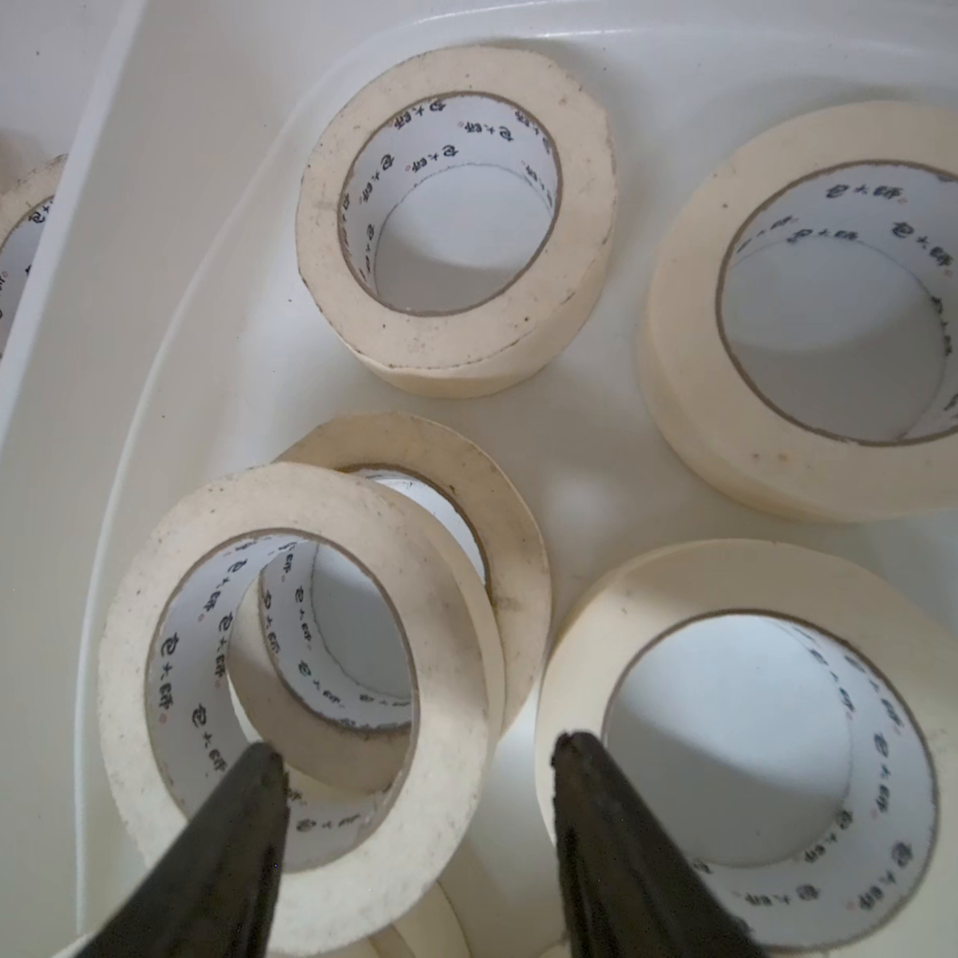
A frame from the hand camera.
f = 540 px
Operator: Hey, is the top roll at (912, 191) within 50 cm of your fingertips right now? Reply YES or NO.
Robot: YES
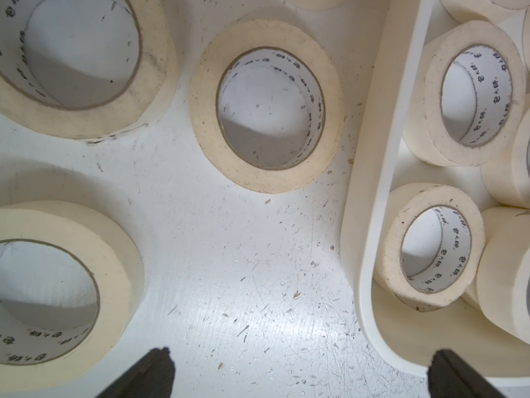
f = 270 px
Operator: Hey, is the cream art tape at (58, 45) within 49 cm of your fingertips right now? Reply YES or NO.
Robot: YES
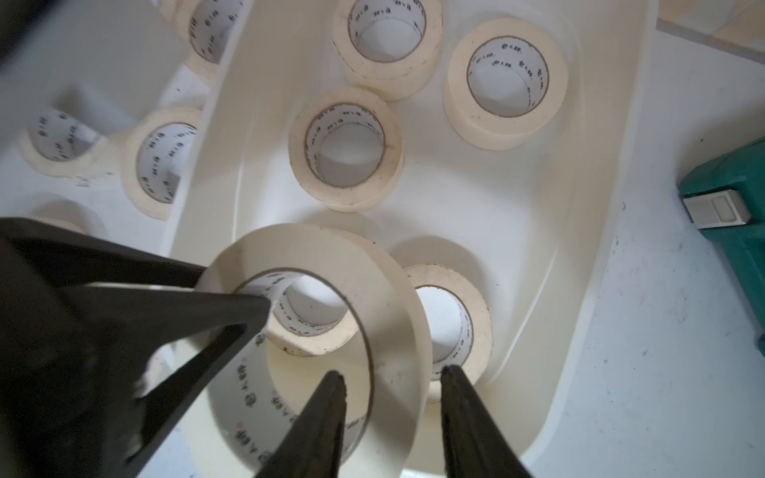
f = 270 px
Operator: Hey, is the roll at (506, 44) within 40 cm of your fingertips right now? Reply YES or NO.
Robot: YES
